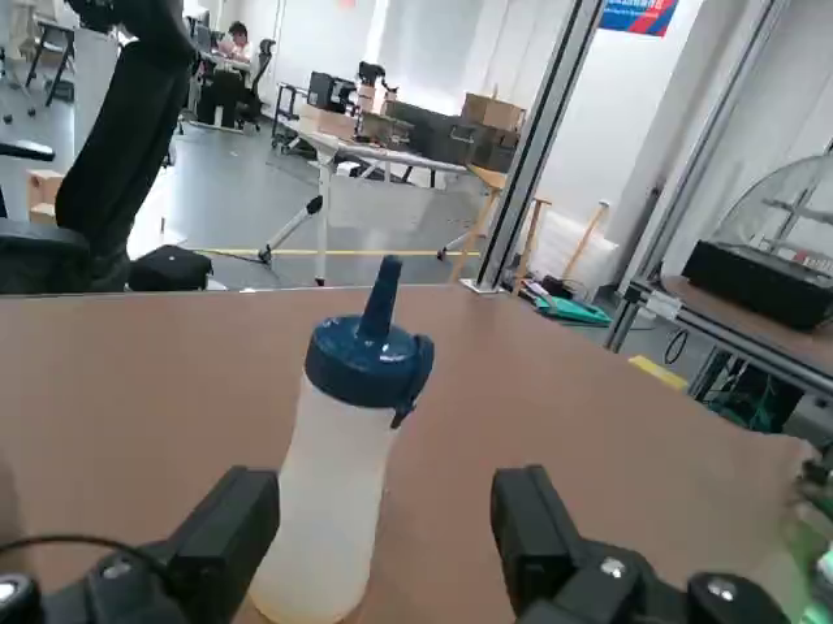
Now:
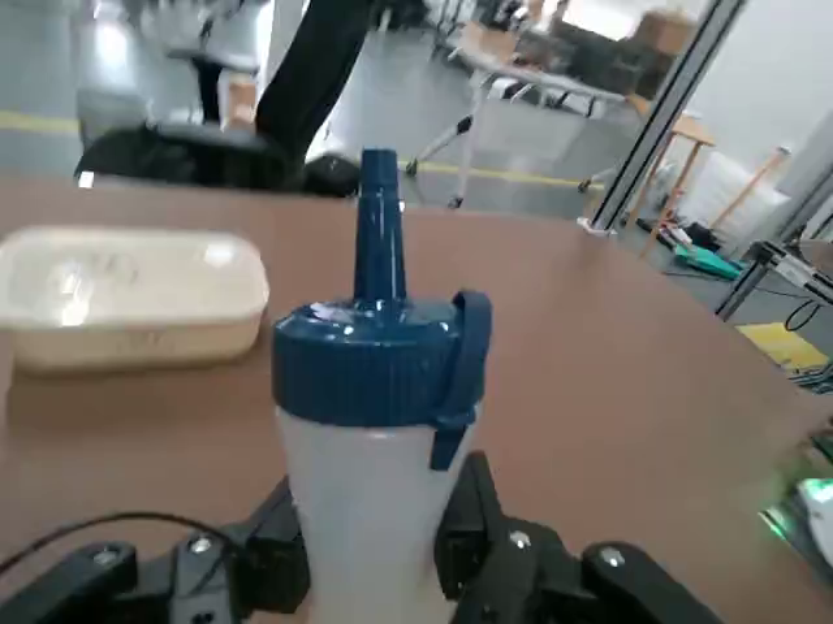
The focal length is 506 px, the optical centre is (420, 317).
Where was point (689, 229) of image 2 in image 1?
[543, 282]
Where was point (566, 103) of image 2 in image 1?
[411, 176]
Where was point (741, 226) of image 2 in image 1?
[586, 274]
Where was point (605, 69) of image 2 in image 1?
[444, 143]
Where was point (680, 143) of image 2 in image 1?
hidden
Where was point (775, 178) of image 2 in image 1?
[603, 229]
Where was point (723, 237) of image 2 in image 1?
[573, 285]
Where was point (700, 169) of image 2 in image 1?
[541, 227]
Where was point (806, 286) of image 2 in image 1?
[677, 318]
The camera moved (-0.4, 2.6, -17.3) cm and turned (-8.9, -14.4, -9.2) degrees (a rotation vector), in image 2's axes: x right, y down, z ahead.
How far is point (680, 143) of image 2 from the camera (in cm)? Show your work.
In image 1: hidden, so can't triangulate
Depth ≈ 340.0 cm
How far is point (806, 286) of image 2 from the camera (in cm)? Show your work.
In image 1: (677, 318)
Lens distortion: small
Without the rotation = (677, 318) rotated by (8.9, 14.4, 9.2) degrees = (869, 292)
Parallax in x = 869 - 806 = 63 px
Pixels from centre = 869 - 420 = 449 px
Depth = (focal length * move right - pixels from centre * move ahead) / parallax = (506 * (-0.4) - 449 * (-17.3)) / 63 = (-202.4 - (-7767.7)) / 63 = 7565.3 / 63 = 120.1 cm
